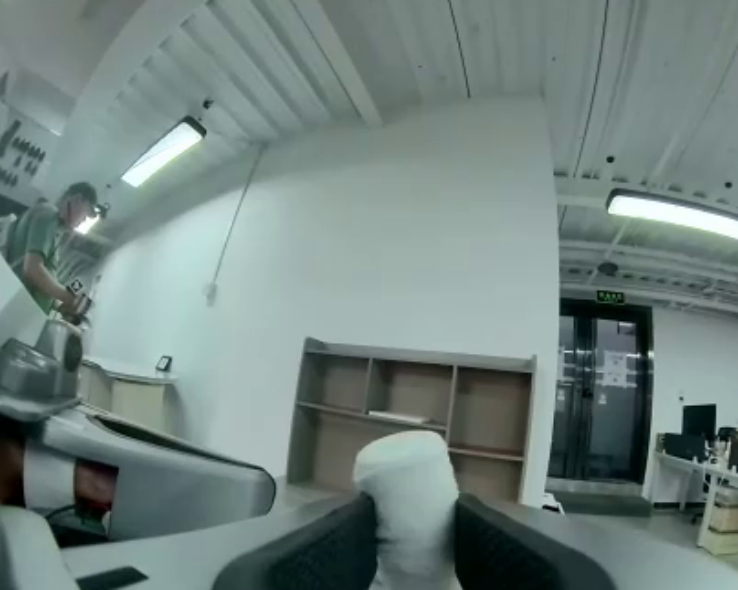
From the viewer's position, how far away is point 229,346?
148.1 centimetres

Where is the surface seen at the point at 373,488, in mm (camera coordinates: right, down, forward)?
(0, 68, 83)

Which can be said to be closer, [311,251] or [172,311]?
[311,251]

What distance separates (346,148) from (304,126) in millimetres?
581

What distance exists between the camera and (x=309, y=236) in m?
1.488

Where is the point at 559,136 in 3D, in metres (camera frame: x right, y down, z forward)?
(1.210, -1.149, 1.541)

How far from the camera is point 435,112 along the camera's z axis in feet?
4.924

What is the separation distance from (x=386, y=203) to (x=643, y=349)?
12.379 feet

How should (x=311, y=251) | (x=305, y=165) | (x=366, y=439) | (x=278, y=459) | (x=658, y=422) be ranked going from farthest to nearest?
(x=658, y=422) > (x=305, y=165) > (x=311, y=251) > (x=278, y=459) > (x=366, y=439)

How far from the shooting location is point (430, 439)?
0.304ft

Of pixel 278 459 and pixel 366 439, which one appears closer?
pixel 366 439

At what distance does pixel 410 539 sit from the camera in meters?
0.074

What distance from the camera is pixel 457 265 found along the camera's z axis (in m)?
1.081

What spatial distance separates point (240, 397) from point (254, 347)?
10.49 inches

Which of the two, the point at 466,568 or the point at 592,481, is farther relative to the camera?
the point at 592,481

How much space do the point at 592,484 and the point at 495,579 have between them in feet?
13.087

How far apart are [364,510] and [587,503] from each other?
3783mm

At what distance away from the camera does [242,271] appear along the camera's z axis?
1.644m

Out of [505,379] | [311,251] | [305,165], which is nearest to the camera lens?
[505,379]

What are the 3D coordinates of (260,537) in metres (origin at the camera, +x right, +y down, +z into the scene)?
(-0.033, 0.063, 0.055)

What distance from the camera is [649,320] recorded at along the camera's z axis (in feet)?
8.248

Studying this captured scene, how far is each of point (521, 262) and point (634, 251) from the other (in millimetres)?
2125

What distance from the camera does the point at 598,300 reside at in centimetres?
243.4
